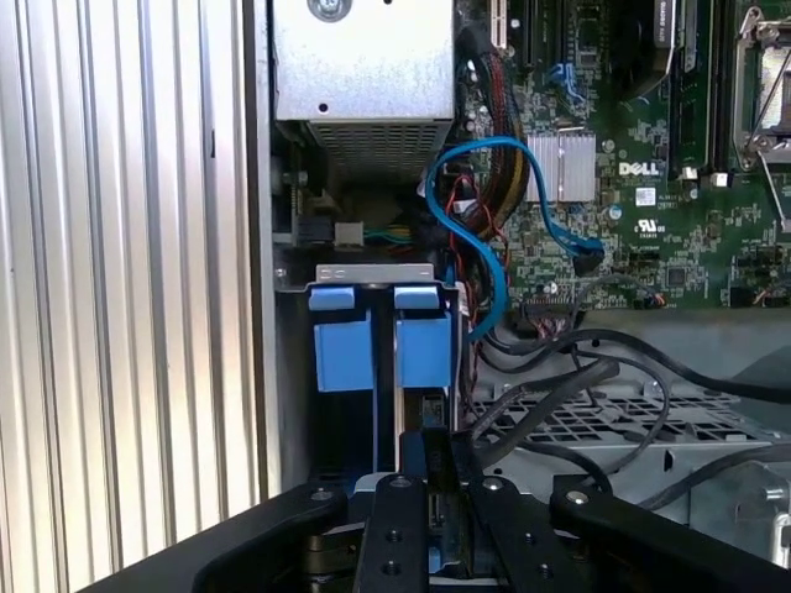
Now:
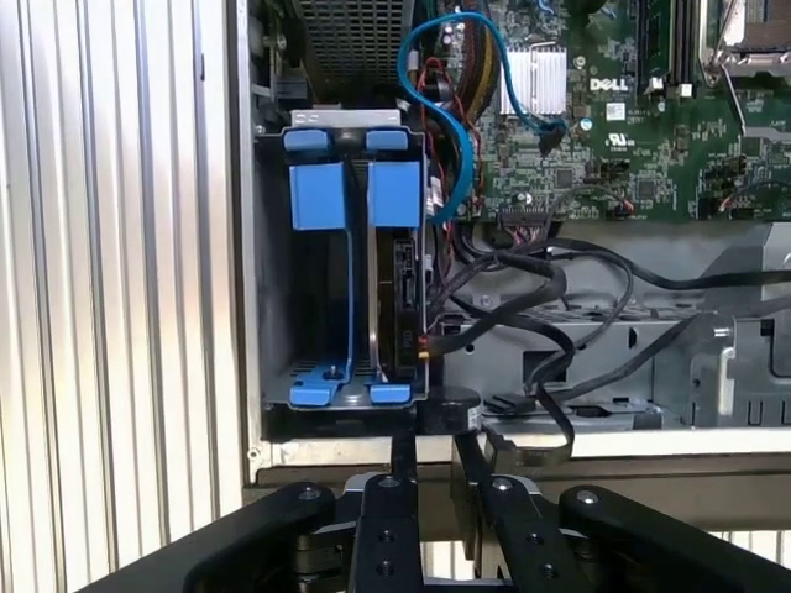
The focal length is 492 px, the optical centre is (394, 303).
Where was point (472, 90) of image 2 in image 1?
[500, 197]
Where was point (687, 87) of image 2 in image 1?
[722, 176]
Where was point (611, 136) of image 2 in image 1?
[640, 222]
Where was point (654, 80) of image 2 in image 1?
[688, 170]
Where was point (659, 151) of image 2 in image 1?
[690, 238]
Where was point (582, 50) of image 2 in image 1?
[612, 133]
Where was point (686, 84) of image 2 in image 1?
[721, 173]
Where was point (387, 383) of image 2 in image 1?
hidden
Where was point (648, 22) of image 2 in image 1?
[681, 106]
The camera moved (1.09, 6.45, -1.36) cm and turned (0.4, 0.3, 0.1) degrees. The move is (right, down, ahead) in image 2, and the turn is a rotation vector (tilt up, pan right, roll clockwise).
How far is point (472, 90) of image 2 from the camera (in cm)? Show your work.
In image 1: (500, 197)
Lens distortion: small
Without the rotation = (500, 197) rotated by (-0.4, -0.3, -0.1) degrees = (497, 201)
Disparity in y = 201 - 90 = 111 px
Pixels from centre = 201 - 303 = -102 px
Depth = (focal length * move down - pixels from centre * move ahead) / disparity = (492 * 6.45 - (-102) * (-1.36)) / 111 = (3173.4 - 138.72) / 111 = 3034.68 / 111 = 27.3 cm
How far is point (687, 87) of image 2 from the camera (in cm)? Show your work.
In image 1: (722, 176)
Lens distortion: small
Without the rotation = (722, 176) rotated by (-0.4, -0.3, -0.1) degrees = (717, 180)
Disparity in y = 180 - 87 = 93 px
Pixels from centre = 180 - 303 = -123 px
Depth = (focal length * move down - pixels from centre * move ahead) / disparity = (492 * 6.45 - (-123) * (-1.36)) / 93 = (3173.4 - 167.28) / 93 = 3006.12 / 93 = 32.3 cm
